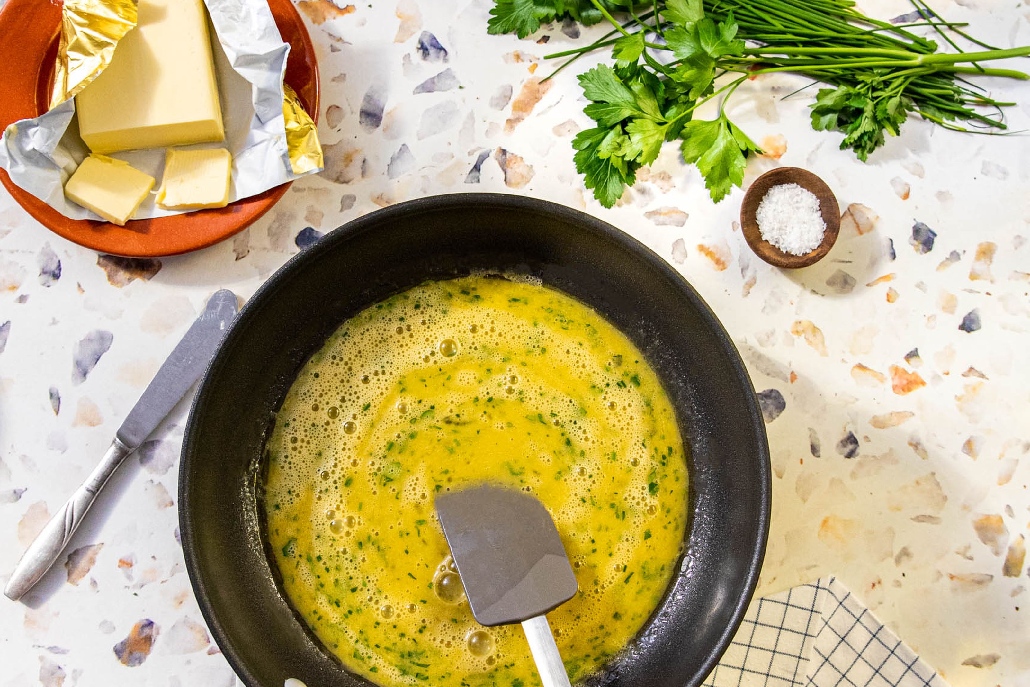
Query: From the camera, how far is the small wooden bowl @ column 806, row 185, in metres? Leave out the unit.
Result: 0.562
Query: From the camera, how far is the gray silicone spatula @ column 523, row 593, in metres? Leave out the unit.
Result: 0.501
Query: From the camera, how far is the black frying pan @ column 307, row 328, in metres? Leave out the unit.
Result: 0.550
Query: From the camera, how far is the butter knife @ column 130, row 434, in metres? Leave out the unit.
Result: 0.565
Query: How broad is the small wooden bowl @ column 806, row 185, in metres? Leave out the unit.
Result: 0.052
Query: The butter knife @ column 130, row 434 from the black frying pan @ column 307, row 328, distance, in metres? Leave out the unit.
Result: 0.108
